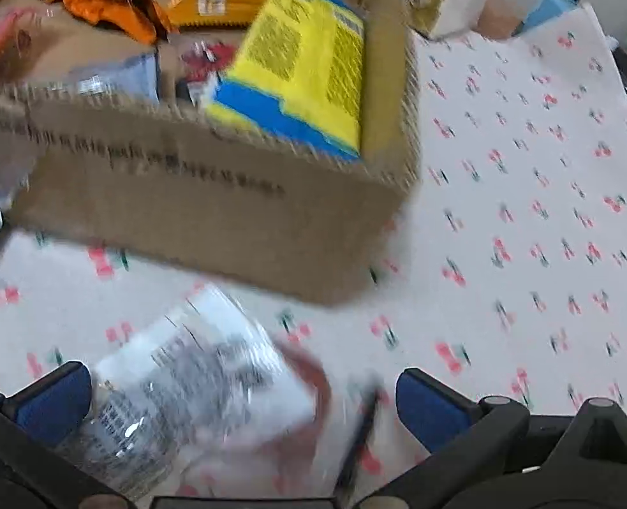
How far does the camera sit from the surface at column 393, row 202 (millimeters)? The surface at column 393, row 202 sits about 134 mm away.
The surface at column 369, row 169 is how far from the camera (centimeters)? I'd say 12.8 cm.
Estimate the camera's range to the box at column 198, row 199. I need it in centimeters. It's about 14.2 cm away.
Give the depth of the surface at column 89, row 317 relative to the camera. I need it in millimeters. Approximately 161 mm.
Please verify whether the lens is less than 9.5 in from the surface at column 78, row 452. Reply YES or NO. YES
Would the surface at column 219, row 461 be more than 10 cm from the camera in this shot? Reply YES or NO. YES
